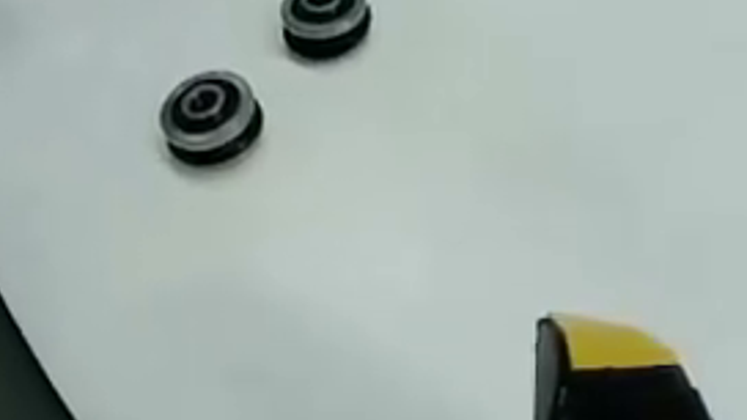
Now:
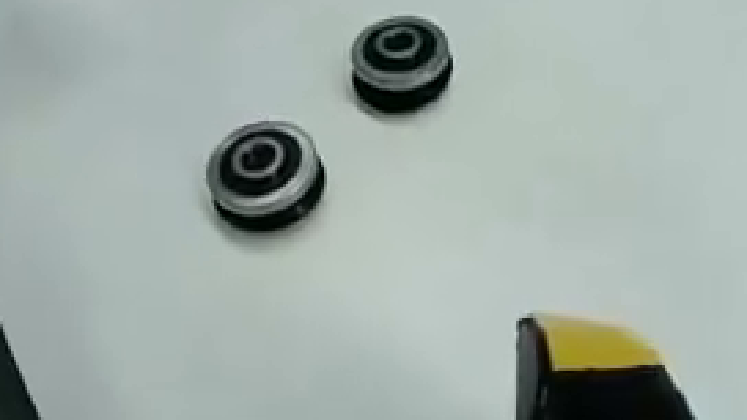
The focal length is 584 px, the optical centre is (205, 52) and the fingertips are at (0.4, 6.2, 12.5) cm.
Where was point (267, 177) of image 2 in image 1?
[211, 116]
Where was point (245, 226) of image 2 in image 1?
[192, 160]
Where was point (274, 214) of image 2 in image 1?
[217, 148]
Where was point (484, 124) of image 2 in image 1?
[406, 73]
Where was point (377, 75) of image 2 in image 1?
[304, 27]
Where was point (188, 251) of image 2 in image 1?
[142, 187]
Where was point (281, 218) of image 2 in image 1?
[223, 152]
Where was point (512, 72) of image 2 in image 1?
[427, 22]
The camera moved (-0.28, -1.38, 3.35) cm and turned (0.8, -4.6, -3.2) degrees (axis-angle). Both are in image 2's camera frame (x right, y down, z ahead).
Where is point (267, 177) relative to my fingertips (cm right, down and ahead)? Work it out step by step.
Match in image 1: (211, 116)
Lens distortion: small
Corrected for the turn = (211, 116) rotated by (-0.8, 4.6, 3.2) degrees = (254, 126)
Parallax in y = 126 − 177 = -51 px
Pixels from centre = 126 − 52 = 74 px
Depth = (focal length × move down − pixels from centre × move ahead) / parallax = (584 × (-1.38) − 74 × 3.35) / (-51) = (-805.92 − 247.9) / (-51) = -1053.82 / (-51) = 20.7 cm
Right of the camera = (x − centre x) × depth / focal length = (267 − 205) × 20.7 / 584 = 2.2 cm
Down from the camera = (y − centre y) × depth / focal length = (177 − 52) × 20.7 / 584 = 4.4 cm
Offset = (right, down, depth) − fingertips = (2.2, 4.4, 20.7) − (0.4, 6.2, 12.5) = (1.8, -1.8, 8.2) cm
Between the fingers? no
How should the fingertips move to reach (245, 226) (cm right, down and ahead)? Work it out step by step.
Match in image 1: (192, 160)
Lens distortion: too large to triangulate
Estimated depth ≈ 20.9 cm
Right of the camera ≈ 1.5 cm
Down from the camera ≈ 6.4 cm
Offset = (right, down, depth) − fingertips = (1.5, 6.4, 20.9) − (0.4, 6.2, 12.5) = (1.1, 0.2, 8.4) cm
Between the fingers? no
